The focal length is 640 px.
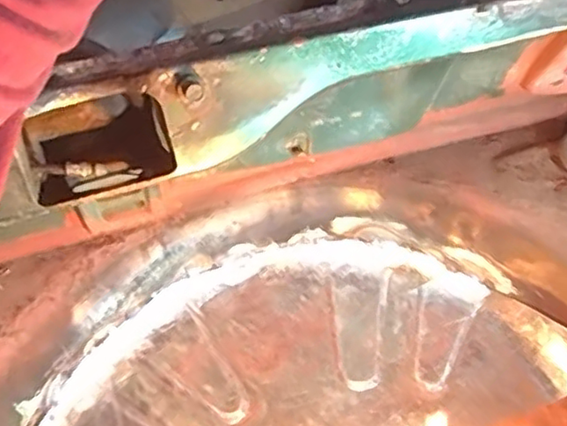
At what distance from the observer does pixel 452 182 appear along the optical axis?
62.1 centimetres

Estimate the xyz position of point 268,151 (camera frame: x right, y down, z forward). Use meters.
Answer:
(-0.010, -0.050, 0.534)

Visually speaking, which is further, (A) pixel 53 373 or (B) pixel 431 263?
(B) pixel 431 263

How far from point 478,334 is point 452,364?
1.89 inches

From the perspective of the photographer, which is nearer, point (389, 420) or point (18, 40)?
point (18, 40)

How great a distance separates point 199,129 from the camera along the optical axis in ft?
1.183

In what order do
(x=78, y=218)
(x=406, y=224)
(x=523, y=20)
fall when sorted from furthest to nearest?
(x=406, y=224)
(x=78, y=218)
(x=523, y=20)

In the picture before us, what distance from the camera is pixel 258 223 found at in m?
0.653

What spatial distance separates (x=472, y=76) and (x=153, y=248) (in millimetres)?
329

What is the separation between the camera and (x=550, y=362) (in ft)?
2.034

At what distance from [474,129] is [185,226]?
0.309 meters

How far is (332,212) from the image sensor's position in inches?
26.09

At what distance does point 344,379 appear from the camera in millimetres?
620

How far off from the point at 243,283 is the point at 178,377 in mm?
117

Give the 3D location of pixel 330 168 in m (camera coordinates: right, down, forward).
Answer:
(0.048, -0.043, 0.620)

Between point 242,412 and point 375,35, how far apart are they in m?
0.383

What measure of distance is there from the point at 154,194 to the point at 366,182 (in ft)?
0.725

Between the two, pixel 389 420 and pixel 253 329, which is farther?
pixel 253 329

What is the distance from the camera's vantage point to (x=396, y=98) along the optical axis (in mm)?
544

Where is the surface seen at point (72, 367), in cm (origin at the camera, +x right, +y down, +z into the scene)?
(-19.0, 14.2, 60.3)

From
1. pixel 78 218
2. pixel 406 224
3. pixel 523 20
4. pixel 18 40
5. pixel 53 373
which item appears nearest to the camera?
pixel 18 40

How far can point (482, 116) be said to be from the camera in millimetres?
646

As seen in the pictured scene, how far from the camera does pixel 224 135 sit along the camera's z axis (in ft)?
1.197
